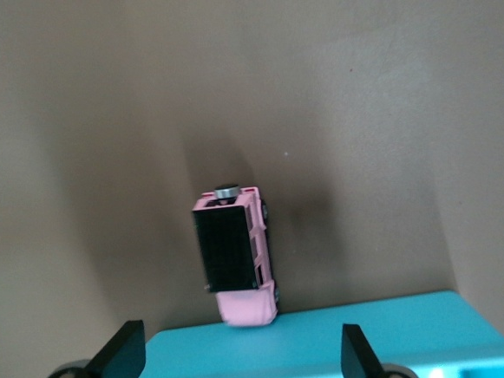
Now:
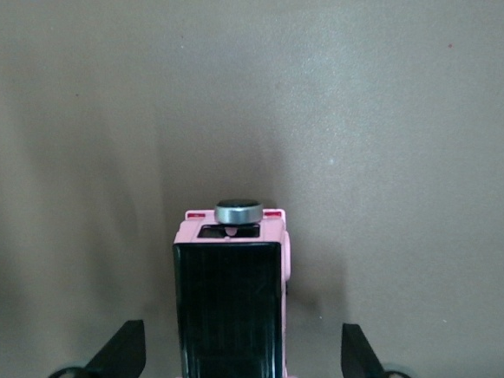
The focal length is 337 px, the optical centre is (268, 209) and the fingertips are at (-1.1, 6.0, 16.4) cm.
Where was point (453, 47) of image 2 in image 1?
[353, 70]
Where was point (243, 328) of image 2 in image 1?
[231, 252]
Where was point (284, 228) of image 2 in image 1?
[255, 197]
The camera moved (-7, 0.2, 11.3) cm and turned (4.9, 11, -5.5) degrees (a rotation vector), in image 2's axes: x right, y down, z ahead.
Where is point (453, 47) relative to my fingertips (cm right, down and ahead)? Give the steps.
In image 1: (353, 70)
Lens distortion: small
Corrected for the turn = (353, 70) rotated by (-4.9, -11, 5.5) degrees = (296, 112)
Disparity in x = 296 - 453 = -157 px
Pixels from centre = 296 - 268 = 28 px
Depth = (focal length * move right - pixels from centre * move ahead) / disparity = (337 * (-7) - 28 * 11.3) / (-157) = (-2359 - 316.4) / (-157) = -2675.4 / (-157) = 17.0 cm
Right of the camera ≈ 9.4 cm
Down from the camera ≈ -8.4 cm
From the fingertips = (right, down, depth) - fingertips = (9.4, -8.4, 17.0) - (-1.1, 6.0, 16.4) = (10.5, -14.4, 0.6) cm
If I closed now, would that point be between the fingertips? no
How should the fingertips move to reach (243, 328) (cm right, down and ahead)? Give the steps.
In image 1: (231, 252)
Lens distortion: small
Corrected for the turn = (231, 252) rotated by (-4.9, -11, 5.5) degrees = (157, 277)
Disparity in x = 157 - 243 = -86 px
Pixels from centre = 157 - 268 = -111 px
Depth = (focal length * move right - pixels from centre * move ahead) / disparity = (337 * (-7) - (-111) * 11.3) / (-86) = (-2359 - (-1254.3)) / (-86) = -1104.7 / (-86) = 12.8 cm
Right of the camera = (x - centre x) * depth / focal length = (243 - 268) * 12.8 / 337 = -0.9 cm
Down from the camera = (y - centre y) * depth / focal length = (328 - 209) * 12.8 / 337 = 4.5 cm
From the fingertips = (right, down, depth) - fingertips = (-0.9, 4.5, 12.8) - (-1.1, 6.0, 16.4) = (0.2, -1.5, -3.6) cm
If I closed now, would that point be between the fingertips? maybe
